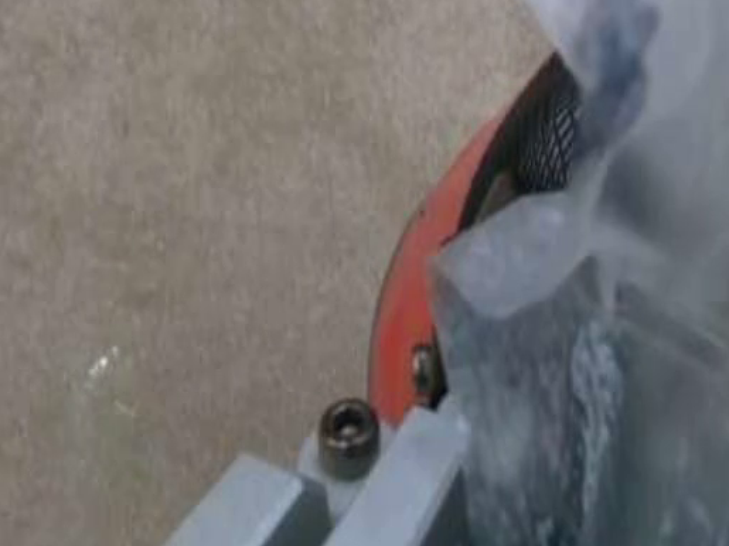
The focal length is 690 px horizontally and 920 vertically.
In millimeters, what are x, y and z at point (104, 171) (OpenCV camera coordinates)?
(-179, -54, 512)

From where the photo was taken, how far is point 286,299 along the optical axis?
0.50 metres

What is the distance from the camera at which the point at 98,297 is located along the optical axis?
0.48m

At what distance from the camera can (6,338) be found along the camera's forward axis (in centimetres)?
46.1

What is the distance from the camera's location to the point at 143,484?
44.2 cm

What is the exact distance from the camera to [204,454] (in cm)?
45.3

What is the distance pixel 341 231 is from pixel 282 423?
11.9cm

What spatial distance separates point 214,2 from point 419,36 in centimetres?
17.4

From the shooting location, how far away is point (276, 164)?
53.8cm

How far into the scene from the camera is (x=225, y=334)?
48.3cm

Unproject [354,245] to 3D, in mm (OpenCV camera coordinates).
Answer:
(-6, -16, 523)

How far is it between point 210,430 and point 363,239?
0.489 feet

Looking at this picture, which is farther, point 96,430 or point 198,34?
point 198,34

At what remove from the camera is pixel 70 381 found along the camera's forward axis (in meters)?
0.46

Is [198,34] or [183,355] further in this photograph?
[198,34]

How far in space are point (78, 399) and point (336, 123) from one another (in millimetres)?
235

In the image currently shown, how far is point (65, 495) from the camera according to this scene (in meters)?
0.43

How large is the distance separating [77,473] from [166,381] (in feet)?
0.20

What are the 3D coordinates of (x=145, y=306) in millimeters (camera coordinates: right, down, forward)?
(-141, 15, 481)

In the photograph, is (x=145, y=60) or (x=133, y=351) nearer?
(x=133, y=351)
